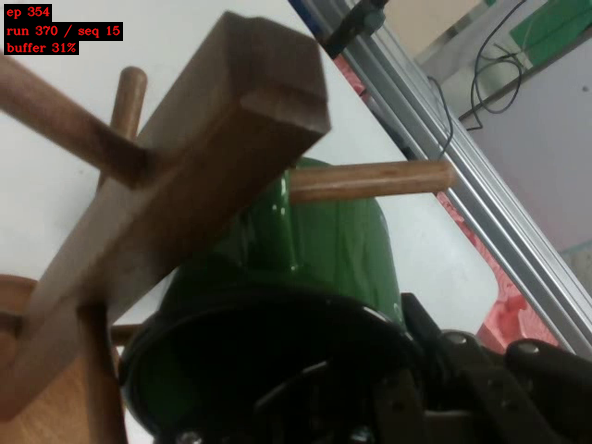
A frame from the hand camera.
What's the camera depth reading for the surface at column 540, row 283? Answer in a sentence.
The camera is 86.2 cm from the surface at column 540, row 283.
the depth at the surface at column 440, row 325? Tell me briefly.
57.8 cm.
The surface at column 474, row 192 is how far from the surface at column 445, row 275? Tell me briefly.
Just about 27.2 cm.
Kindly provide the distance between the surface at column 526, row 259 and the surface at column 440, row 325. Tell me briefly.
roughly 34.6 cm
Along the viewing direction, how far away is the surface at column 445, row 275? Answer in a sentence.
It's 61.4 cm away.
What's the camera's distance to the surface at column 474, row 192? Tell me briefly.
Approximately 84.3 cm.
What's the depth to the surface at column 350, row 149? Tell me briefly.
Approximately 61.0 cm.
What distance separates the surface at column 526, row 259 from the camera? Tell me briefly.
Estimated at 85.6 cm.
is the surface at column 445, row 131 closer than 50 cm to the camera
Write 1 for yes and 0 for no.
0
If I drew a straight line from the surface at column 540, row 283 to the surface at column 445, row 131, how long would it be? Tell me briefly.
approx 27.6 cm
